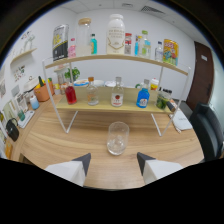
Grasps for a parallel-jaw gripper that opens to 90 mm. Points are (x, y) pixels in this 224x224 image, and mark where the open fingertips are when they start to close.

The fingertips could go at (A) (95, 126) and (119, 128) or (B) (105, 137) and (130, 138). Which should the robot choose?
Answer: B

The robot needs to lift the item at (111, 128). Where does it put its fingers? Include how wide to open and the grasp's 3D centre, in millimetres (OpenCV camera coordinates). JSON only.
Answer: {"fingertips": [[105, 133], [131, 136]], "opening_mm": 82, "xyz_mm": [20, 72, 269]}

